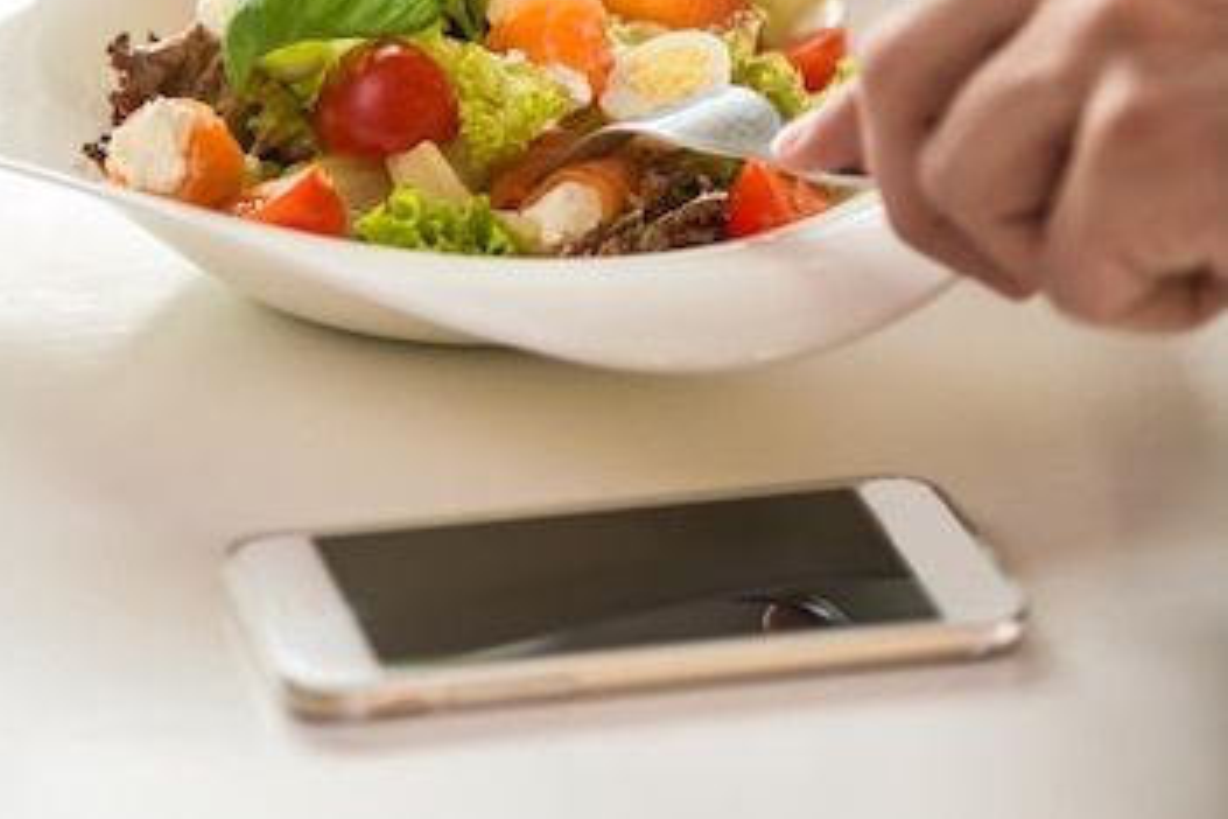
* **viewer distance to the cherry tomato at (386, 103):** 115.5 cm
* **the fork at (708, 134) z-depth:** 114.4 cm
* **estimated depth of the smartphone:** 105.2 cm
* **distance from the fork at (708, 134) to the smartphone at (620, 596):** 12.3 cm
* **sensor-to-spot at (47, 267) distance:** 119.7 cm
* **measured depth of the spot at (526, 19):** 119.4 cm
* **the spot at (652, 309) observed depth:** 107.9 cm
